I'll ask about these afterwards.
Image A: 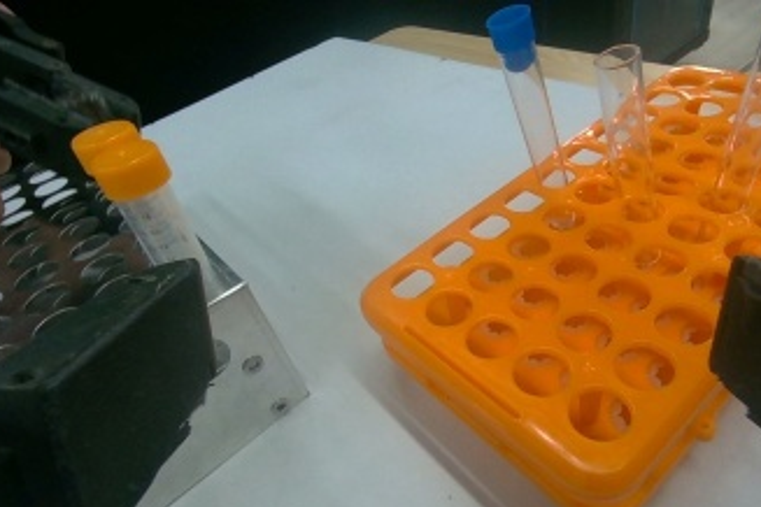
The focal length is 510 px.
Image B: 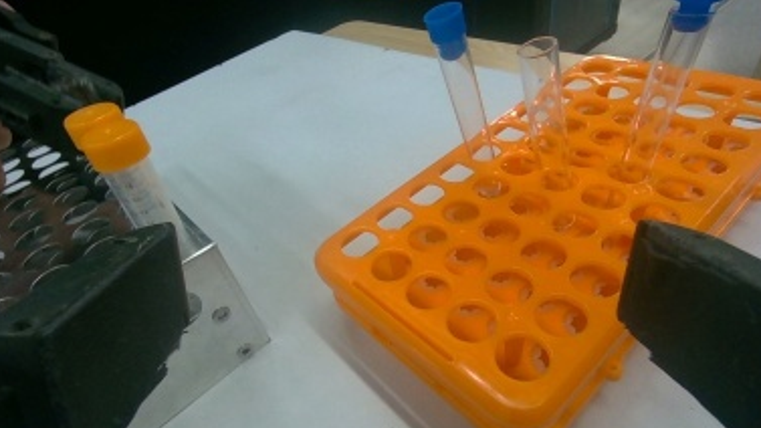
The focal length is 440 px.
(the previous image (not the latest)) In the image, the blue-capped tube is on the right.
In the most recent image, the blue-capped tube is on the right.
